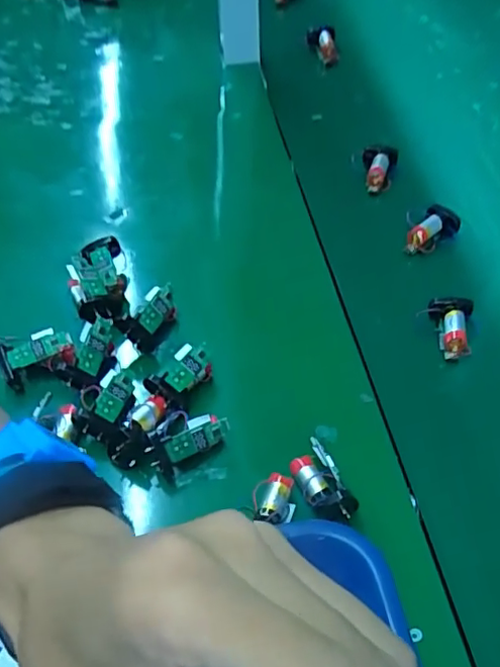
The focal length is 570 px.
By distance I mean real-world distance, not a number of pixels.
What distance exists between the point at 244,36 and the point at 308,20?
0.160 meters

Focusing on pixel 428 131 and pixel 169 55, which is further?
pixel 169 55

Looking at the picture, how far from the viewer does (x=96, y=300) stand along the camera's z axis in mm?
441

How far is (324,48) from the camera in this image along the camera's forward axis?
776 millimetres

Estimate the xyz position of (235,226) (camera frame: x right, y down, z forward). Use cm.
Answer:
(-1.4, -8.8, 59.8)

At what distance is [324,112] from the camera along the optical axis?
2.290 ft

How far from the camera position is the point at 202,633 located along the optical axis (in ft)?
0.318

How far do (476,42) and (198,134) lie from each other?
0.387 m

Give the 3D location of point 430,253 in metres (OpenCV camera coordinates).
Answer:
(0.159, -0.058, 0.536)

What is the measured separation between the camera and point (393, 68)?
743 mm

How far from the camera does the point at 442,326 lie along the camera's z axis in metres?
0.453

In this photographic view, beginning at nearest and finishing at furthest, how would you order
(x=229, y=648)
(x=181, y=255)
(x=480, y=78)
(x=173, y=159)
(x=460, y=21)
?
(x=229, y=648)
(x=181, y=255)
(x=173, y=159)
(x=480, y=78)
(x=460, y=21)

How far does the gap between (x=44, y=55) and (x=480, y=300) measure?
574 millimetres

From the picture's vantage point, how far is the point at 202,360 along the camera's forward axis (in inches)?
15.81

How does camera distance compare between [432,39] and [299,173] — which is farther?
[432,39]

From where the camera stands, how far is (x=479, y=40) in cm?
81.0

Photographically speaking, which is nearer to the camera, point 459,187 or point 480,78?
point 459,187

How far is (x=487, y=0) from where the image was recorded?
89.1 centimetres

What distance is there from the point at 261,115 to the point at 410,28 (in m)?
0.236

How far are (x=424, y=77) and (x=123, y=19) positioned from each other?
15.38 inches

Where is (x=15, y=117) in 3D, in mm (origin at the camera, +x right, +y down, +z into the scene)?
(-242, -201, 674)

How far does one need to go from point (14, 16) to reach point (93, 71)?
178mm

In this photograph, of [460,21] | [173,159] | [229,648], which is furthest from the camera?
[460,21]
